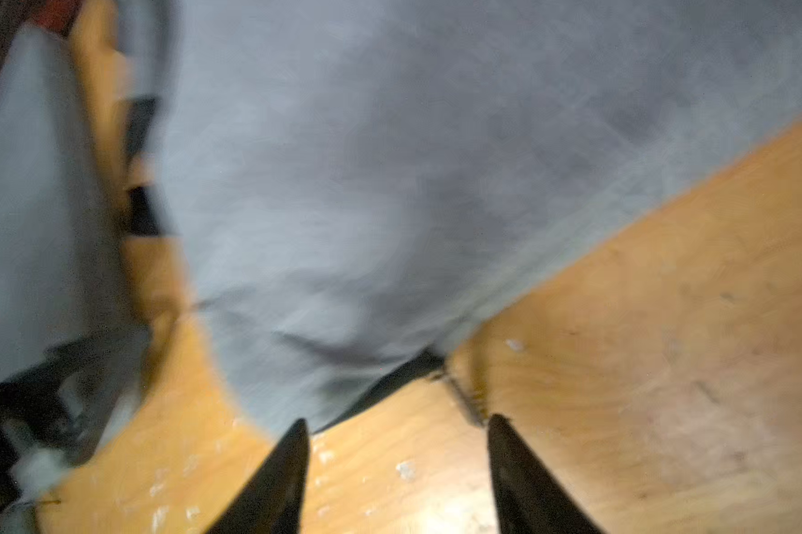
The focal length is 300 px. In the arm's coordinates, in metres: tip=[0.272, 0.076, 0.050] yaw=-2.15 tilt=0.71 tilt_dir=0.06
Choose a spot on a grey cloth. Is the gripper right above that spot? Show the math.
Grey cloth: at (403, 148)
Going straight down, the gripper lands at: (435, 391)
Offset right in the picture ≈ 0.000 m
Offset up in the picture ≈ 0.091 m
Picture right, in the arm's axes = (cos(yaw), sin(yaw)) = (cos(-2.15), sin(-2.15)) = (-0.547, -0.837)
Picture up, in the arm's axes = (-sin(yaw), cos(yaw)) = (0.837, -0.547)
Move = offset right · picture right + offset up · picture up = 0.000 · (-0.547, -0.837) + 0.091 · (0.837, -0.547) = (0.076, -0.050) m
Target = tip + move = (0.272, 0.076) + (0.076, -0.050) = (0.348, 0.026) m
Distance to move = √(0.076² + (-0.050)²) = 0.091 m
Lined up (within 0.02 m)? 0.091 ≥ 0.02, so no
